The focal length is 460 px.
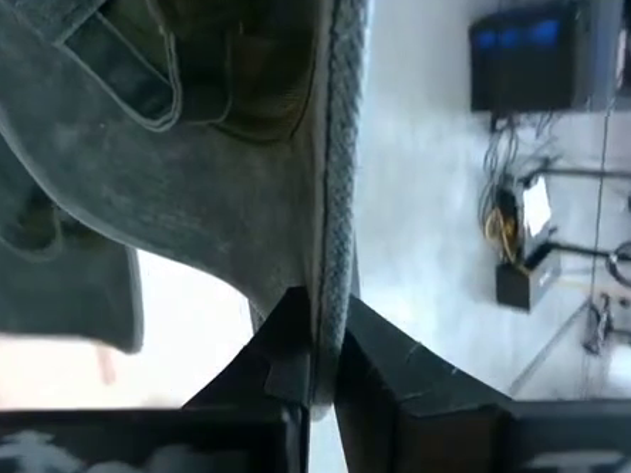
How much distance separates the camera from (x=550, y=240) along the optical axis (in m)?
3.04

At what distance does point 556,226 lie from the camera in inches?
122.25

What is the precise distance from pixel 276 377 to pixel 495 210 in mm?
2963

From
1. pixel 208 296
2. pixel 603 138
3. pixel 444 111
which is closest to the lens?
pixel 208 296

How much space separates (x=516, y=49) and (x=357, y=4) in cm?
247.6

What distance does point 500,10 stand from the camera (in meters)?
2.56

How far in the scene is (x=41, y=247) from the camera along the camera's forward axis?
11.96 inches

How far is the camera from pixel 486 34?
7.509 ft

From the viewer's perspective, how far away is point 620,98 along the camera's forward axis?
77.53 inches

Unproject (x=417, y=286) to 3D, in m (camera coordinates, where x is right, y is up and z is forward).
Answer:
(0.508, -0.251, 2.383)

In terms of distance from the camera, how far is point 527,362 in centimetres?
370.0

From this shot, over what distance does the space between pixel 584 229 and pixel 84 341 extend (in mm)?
3836

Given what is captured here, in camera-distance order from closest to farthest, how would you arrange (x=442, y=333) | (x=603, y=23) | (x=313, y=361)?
(x=313, y=361) < (x=603, y=23) < (x=442, y=333)

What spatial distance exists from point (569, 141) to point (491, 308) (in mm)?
1207

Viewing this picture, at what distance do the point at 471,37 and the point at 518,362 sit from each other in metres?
2.39

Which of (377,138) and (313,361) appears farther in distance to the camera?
(377,138)

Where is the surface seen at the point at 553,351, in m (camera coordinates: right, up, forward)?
(2.011, -0.977, 4.058)

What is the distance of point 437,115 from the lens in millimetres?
2286

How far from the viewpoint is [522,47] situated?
7.138ft

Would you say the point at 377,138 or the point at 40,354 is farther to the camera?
the point at 377,138

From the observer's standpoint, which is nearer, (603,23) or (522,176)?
(603,23)

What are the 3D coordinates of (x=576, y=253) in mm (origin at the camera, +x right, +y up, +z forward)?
(1585, -104, 2927)

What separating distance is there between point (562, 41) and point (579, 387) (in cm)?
393.2
